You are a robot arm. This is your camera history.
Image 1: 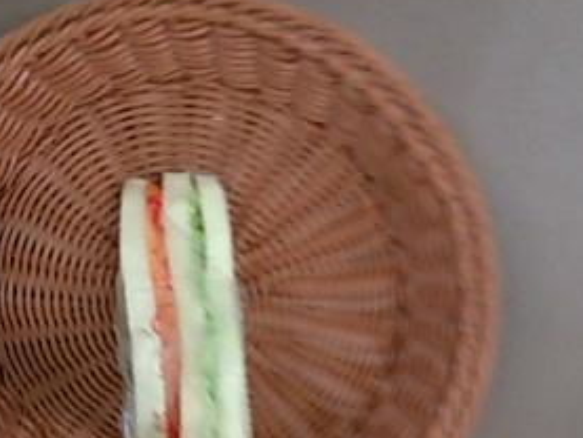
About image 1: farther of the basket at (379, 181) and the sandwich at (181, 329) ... The basket.
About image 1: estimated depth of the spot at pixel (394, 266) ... 42 cm.
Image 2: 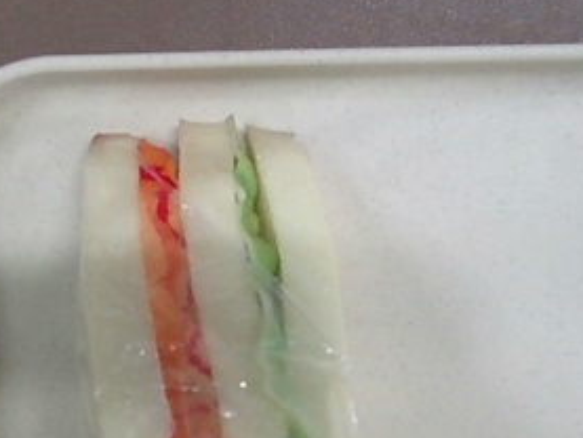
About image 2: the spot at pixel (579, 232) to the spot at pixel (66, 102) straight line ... 12 cm.
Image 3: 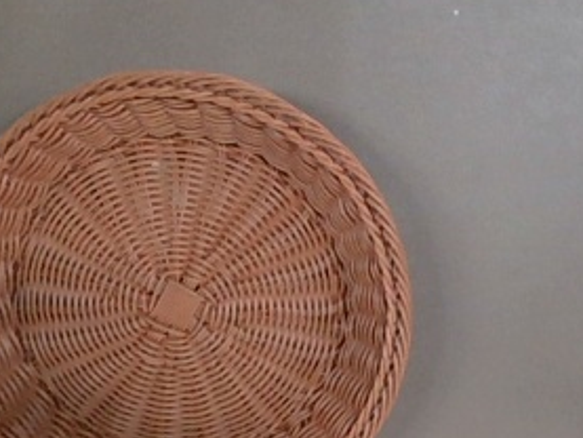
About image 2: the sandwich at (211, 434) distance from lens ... 14 cm.
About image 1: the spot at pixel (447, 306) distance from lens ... 39 cm.
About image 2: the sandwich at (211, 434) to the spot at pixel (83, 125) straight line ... 8 cm.
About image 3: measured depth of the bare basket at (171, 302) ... 53 cm.
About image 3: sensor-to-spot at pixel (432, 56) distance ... 53 cm.
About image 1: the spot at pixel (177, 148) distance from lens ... 41 cm.
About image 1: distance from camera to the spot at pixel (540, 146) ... 42 cm.
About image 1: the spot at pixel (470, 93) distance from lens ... 42 cm.
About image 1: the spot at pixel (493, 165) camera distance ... 43 cm.
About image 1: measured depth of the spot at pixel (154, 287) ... 35 cm.
